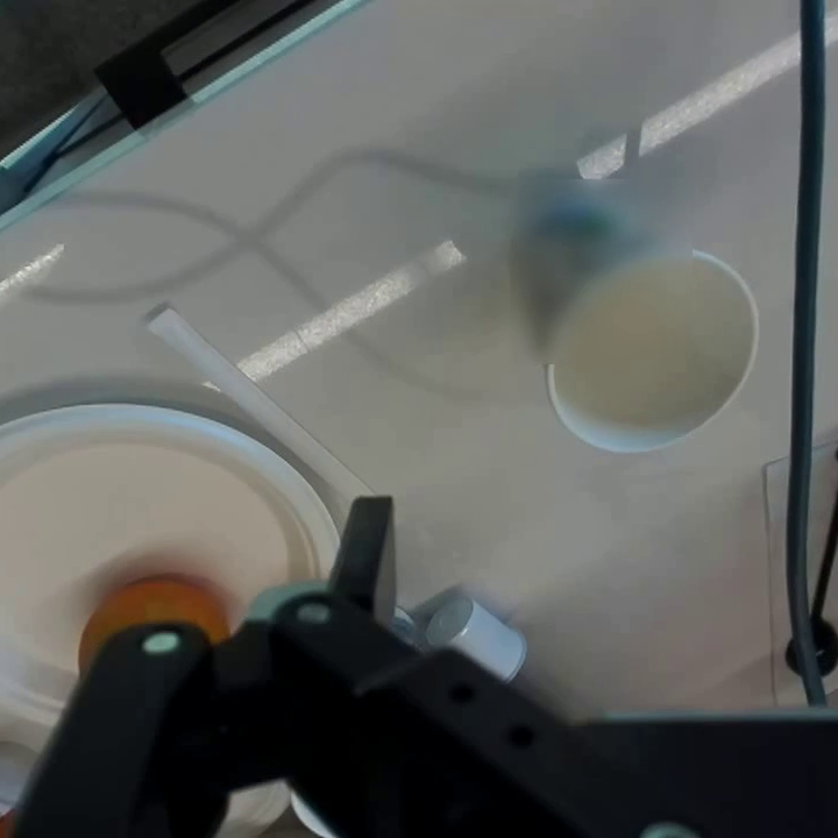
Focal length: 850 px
the cup near [640, 310] physical width - 85 mm
